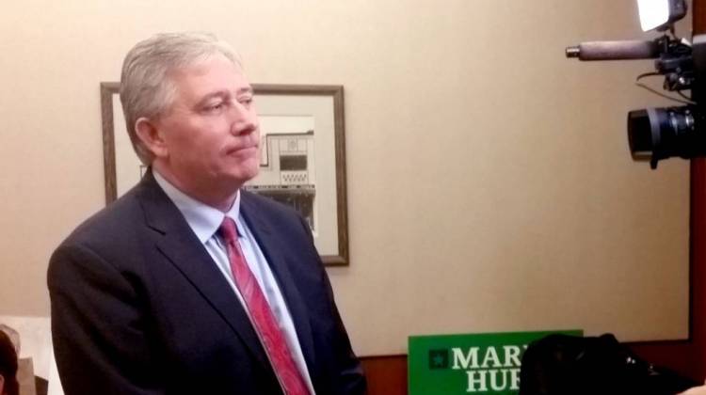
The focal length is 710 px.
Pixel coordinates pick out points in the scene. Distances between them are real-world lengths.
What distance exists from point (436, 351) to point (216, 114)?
1116 millimetres

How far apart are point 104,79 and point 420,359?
115 centimetres

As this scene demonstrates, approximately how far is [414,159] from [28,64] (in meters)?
1.04

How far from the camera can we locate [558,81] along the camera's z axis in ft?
6.73

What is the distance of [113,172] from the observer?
184 cm

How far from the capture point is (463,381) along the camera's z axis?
2037mm

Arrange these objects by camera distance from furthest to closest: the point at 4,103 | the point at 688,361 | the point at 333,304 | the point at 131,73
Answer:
the point at 688,361 → the point at 4,103 → the point at 333,304 → the point at 131,73

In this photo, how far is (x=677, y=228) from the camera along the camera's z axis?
7.01 feet

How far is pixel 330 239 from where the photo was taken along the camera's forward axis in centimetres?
196

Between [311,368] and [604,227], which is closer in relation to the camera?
[311,368]

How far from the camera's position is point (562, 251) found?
2.08 m

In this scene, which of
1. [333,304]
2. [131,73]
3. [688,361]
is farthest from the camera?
[688,361]

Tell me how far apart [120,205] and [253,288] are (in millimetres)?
262

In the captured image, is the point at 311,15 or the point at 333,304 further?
the point at 311,15

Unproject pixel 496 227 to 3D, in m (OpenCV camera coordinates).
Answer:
(0.41, 0.09, 2.04)

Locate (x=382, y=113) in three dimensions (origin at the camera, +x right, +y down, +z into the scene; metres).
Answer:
(0.08, -0.23, 1.97)

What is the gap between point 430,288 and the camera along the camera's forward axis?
6.61 feet

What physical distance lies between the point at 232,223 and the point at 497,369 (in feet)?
3.64

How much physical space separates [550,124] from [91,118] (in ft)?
4.15

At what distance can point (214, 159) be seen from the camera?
1162 millimetres

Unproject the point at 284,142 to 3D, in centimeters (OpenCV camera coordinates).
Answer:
(-19, -15, 193)

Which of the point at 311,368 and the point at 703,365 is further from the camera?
the point at 703,365

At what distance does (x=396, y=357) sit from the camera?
6.60 ft
